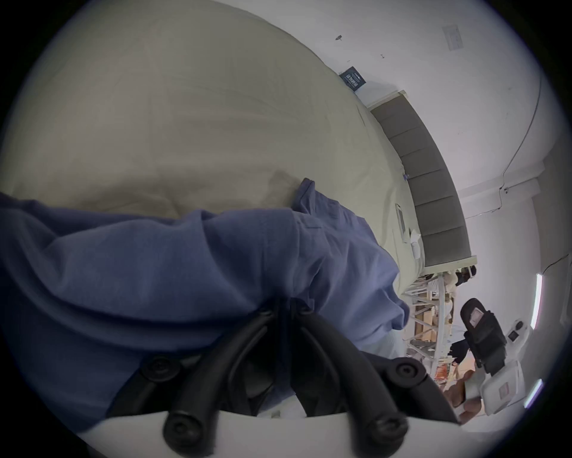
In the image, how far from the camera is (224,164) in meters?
0.112

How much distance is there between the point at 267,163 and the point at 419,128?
113.6 cm

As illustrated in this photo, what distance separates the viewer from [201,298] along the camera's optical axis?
0.229 feet

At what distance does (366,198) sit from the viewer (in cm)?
29.2

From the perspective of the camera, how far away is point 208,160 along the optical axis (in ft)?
0.338

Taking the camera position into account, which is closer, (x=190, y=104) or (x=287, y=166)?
(x=190, y=104)

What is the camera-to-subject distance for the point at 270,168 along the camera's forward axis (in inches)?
5.61

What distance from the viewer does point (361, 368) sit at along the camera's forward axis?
0.044 metres

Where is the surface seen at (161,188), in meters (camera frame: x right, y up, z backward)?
(-0.074, 0.025, -0.081)

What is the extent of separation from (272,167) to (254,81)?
12.6 cm

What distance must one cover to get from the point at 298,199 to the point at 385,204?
13.68 inches

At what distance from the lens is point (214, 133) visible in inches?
4.28

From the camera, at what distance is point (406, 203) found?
25.29 inches

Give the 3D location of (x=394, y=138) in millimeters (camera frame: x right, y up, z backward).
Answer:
(675, 568, -812)

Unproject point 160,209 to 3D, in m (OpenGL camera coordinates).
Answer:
(-0.073, 0.012, -0.081)

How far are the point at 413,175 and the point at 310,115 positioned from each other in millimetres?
857

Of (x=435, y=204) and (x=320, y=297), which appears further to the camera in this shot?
(x=435, y=204)

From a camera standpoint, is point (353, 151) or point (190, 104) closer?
point (190, 104)

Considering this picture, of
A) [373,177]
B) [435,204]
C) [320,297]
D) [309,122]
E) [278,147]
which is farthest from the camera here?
[435,204]

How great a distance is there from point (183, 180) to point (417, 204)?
996mm

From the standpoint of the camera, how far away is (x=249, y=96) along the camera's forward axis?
0.456 ft

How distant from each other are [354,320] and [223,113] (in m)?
0.215

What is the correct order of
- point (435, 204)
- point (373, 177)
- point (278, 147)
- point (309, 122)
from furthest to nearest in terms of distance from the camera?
point (435, 204) → point (373, 177) → point (309, 122) → point (278, 147)
